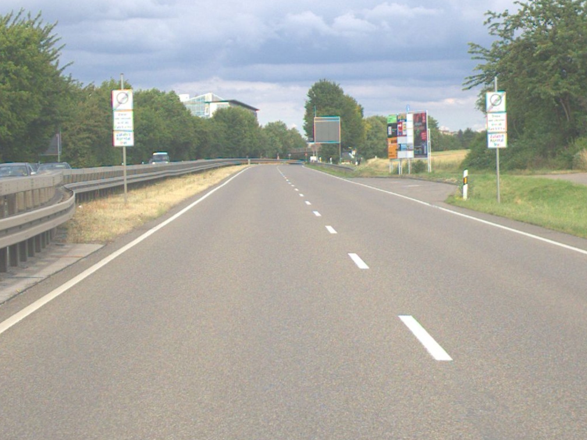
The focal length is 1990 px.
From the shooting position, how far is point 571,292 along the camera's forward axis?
70.5 ft

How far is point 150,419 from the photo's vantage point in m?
11.2

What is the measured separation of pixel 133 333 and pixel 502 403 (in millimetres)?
5133

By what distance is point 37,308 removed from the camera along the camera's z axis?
62.7 ft

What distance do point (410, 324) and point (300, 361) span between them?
11.0 ft

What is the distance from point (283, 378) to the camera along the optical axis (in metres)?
13.4

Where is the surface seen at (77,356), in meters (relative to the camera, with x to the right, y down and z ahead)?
(-1.60, 1.00, 14.84)

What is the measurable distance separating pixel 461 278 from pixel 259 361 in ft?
32.3

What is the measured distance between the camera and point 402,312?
1896cm

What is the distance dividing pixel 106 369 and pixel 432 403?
2797mm

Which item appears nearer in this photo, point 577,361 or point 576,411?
point 576,411

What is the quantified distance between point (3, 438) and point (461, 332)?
6.94 metres

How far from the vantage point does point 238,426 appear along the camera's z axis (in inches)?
435

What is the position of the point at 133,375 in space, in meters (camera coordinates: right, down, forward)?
(-1.08, 1.05, 13.51)

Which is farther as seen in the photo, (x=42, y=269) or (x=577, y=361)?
(x=42, y=269)

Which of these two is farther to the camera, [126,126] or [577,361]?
[126,126]

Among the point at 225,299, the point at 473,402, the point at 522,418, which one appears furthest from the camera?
the point at 225,299

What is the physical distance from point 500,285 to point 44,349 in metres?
8.71

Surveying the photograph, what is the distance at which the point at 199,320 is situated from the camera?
18.0 meters

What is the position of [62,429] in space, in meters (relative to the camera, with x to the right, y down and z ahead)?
(-1.26, 1.14, 10.94)

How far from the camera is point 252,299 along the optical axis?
67.3 feet

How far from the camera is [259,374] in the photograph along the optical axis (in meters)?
13.6

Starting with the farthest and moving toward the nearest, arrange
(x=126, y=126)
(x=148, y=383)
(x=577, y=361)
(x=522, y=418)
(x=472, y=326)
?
1. (x=126, y=126)
2. (x=472, y=326)
3. (x=577, y=361)
4. (x=148, y=383)
5. (x=522, y=418)
